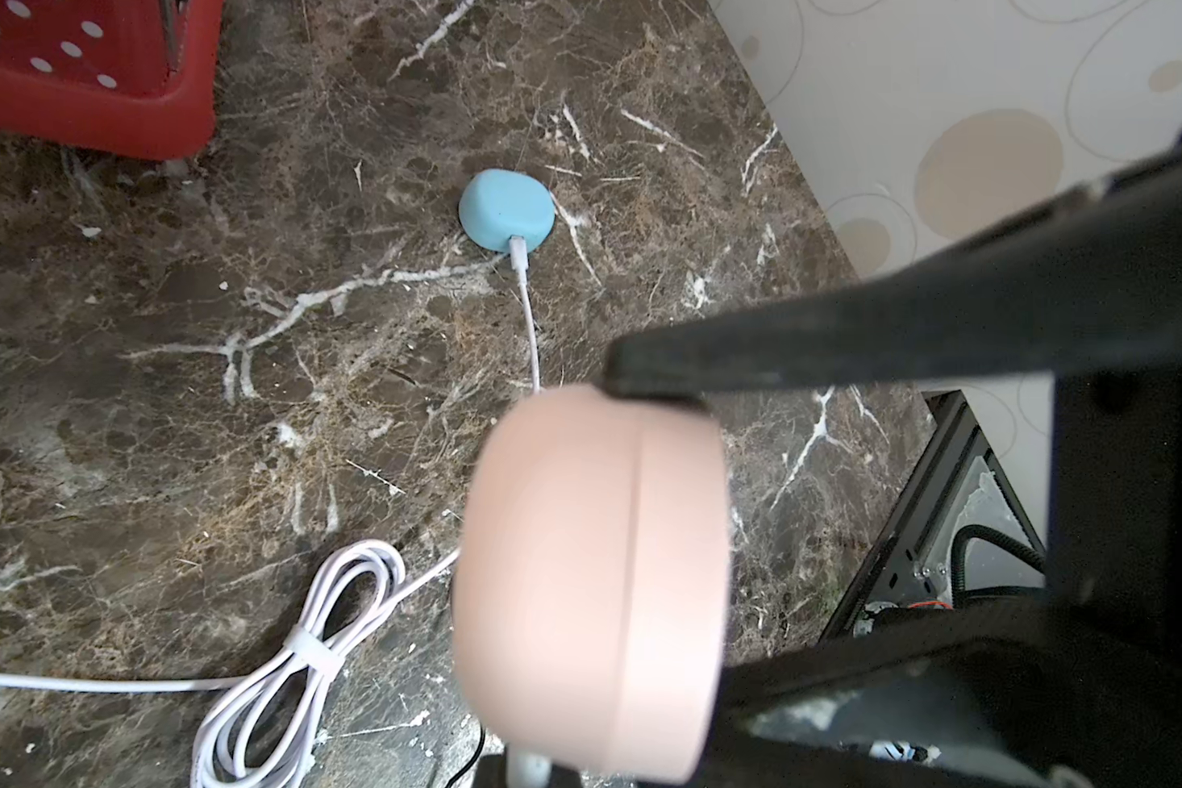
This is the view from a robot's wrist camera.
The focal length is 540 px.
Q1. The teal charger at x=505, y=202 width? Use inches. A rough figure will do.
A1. The teal charger at x=505, y=202: about 2 inches.

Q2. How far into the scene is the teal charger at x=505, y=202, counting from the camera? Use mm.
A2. Around 325 millimeters.

